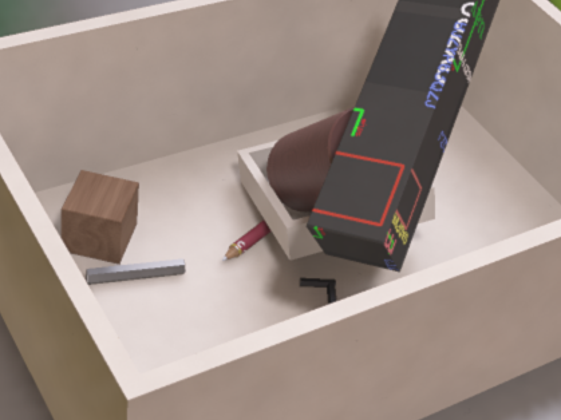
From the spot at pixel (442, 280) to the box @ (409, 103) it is 10.5 cm.
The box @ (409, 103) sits 61.9 cm from the camera.
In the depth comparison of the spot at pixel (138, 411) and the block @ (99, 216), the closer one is the spot at pixel (138, 411).
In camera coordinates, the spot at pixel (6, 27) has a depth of 87.2 cm.
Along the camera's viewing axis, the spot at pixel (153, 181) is 76.5 cm out.
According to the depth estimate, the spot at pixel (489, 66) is 82.0 cm from the camera.
